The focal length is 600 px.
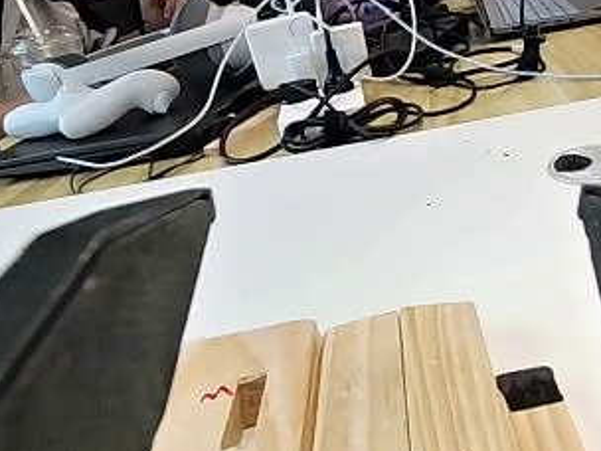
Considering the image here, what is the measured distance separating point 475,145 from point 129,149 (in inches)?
14.81

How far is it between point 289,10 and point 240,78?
0.468ft

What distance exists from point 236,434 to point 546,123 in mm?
355

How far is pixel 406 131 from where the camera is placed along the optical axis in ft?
1.822

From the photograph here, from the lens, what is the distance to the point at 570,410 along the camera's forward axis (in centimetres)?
22.8

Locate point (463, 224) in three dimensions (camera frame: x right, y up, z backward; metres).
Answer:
(0.103, 0.000, -0.369)

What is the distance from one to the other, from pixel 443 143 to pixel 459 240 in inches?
6.02

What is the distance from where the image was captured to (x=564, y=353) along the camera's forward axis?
0.254 metres

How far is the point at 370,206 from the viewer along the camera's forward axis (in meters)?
0.425

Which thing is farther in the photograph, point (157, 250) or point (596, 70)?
point (596, 70)

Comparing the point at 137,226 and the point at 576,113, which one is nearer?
the point at 137,226

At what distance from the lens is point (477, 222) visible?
36.6 cm

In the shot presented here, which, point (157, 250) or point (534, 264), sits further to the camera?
point (534, 264)

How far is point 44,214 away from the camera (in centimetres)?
58.2

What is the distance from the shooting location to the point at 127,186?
592 mm

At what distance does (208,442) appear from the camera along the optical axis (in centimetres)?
24.2

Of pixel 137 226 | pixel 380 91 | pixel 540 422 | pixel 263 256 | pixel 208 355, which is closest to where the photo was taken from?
pixel 137 226

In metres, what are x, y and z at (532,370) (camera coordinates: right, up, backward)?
(0.094, -0.059, -0.238)

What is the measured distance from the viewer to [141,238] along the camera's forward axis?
83 mm

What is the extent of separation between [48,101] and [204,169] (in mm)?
249

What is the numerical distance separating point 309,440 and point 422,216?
0.638 feet

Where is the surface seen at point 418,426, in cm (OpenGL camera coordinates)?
(4.3, -7.3, -22.2)

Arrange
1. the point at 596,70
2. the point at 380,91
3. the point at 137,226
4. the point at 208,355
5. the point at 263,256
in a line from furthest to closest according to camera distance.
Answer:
1. the point at 380,91
2. the point at 596,70
3. the point at 263,256
4. the point at 208,355
5. the point at 137,226
